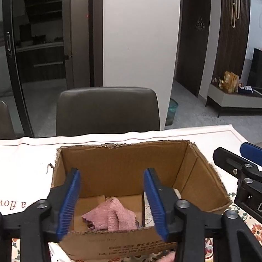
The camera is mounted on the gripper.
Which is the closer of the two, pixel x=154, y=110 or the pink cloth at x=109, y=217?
I'd say the pink cloth at x=109, y=217.
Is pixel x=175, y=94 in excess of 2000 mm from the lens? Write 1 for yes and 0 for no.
1
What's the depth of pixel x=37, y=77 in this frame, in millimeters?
Estimated at 2743 mm.
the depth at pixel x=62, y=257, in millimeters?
About 221 mm from the camera.
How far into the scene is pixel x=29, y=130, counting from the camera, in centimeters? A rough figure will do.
Depth: 143 cm.
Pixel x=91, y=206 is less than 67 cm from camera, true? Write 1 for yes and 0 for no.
1
